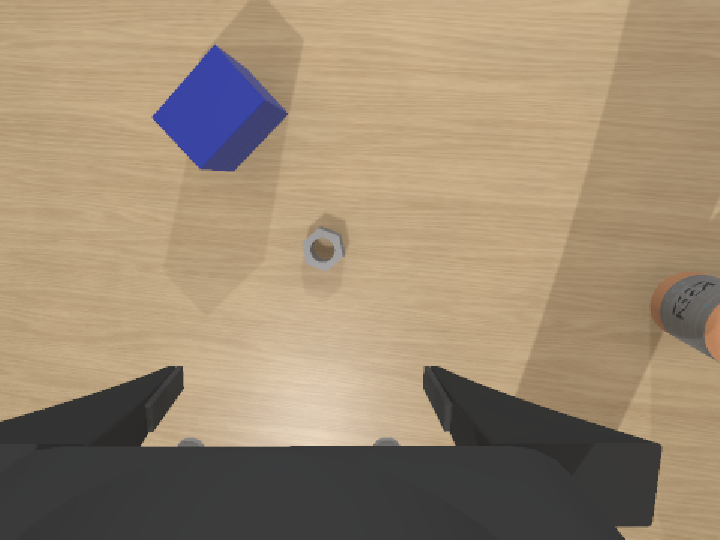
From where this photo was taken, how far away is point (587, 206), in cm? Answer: approximately 39.8 centimeters
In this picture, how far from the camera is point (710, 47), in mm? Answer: approximately 371 millimeters
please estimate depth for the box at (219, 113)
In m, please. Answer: approximately 0.333 meters
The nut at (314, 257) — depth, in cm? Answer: approximately 40.8 centimeters
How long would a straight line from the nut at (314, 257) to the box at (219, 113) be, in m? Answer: approximately 0.138 meters
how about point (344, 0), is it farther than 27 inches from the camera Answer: nope
